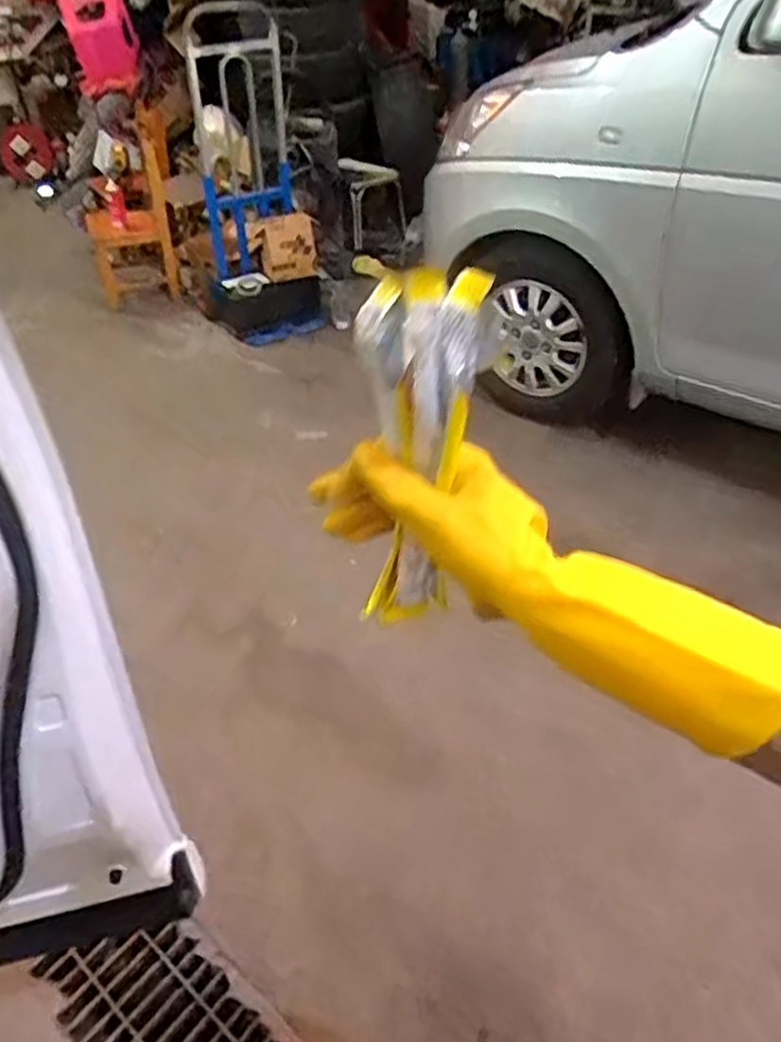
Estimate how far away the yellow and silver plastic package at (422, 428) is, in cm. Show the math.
Edges: (425, 266), (425, 611)
Physical size ~ 18.3 cm
Apparent size = 611 - 266 = 345 px
Focal length ~ 740 px
Distance = focal length * physical size / apparent size = 740 * 18.3 / 345 = 39.3 cm
